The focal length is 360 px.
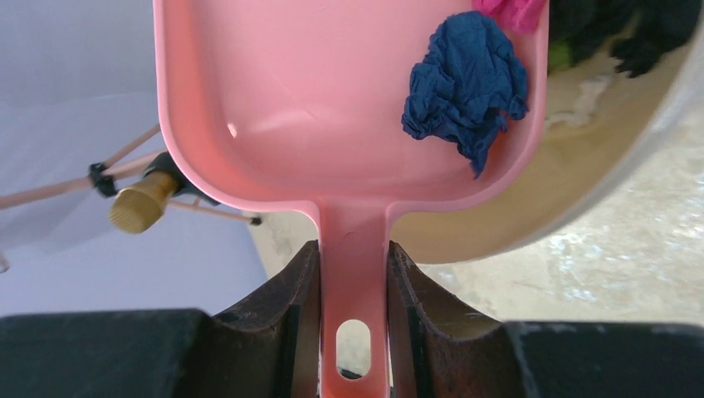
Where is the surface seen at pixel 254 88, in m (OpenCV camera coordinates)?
(-0.043, -0.047, 0.147)

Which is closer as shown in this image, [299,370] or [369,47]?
[299,370]

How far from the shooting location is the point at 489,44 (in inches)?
5.21

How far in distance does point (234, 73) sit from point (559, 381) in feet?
0.494

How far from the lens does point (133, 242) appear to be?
2.615ft

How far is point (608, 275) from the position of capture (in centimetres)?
34.6

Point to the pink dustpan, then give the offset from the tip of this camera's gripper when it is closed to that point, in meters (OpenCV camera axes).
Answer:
(332, 92), offset (-0.009, -0.072, -0.002)

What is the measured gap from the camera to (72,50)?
0.619 metres

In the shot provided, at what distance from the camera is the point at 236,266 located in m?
0.937

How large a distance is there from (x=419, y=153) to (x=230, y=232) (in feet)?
2.852

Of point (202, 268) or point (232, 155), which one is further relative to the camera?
point (202, 268)

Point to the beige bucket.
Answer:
[598,166]

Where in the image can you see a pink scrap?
[510,12]

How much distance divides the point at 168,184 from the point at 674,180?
0.491m

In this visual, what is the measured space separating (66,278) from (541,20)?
90.6 cm

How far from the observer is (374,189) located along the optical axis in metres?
0.143

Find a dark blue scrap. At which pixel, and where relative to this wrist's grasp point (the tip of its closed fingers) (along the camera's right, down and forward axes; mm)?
[467,83], offset (43, -71, -14)

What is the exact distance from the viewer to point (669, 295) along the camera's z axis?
31.5 cm

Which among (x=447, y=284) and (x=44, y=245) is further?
(x=44, y=245)

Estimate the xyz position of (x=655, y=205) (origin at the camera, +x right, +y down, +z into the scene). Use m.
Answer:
(0.251, 0.001, 0.301)

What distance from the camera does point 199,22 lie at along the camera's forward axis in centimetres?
14.0
